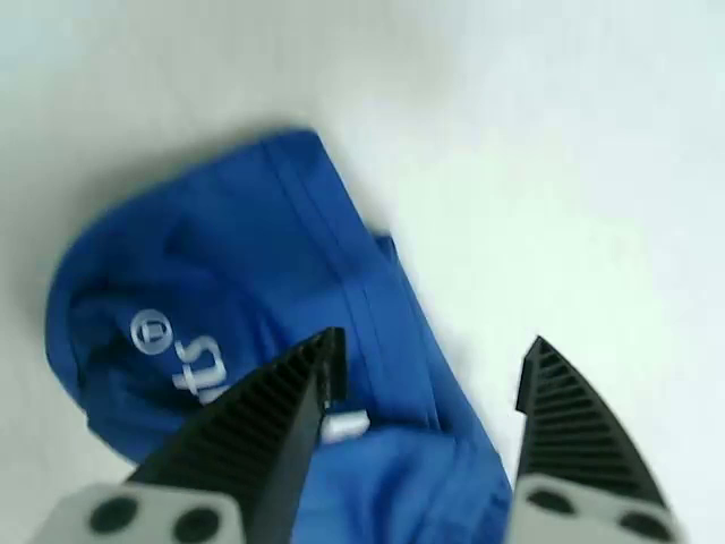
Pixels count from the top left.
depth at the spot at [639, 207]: 205 millimetres
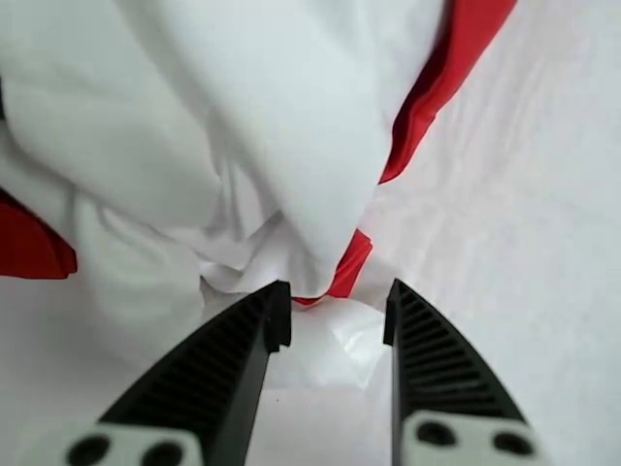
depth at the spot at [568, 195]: 163 millimetres
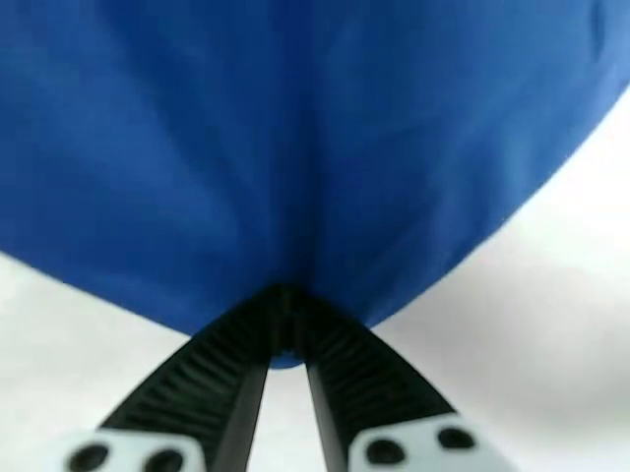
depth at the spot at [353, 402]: 88 millimetres
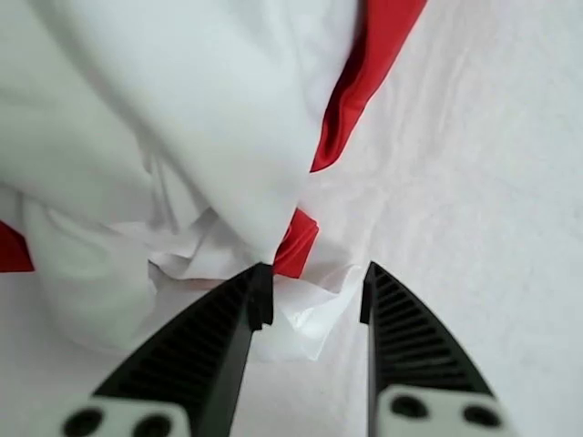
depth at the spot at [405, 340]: 94 millimetres
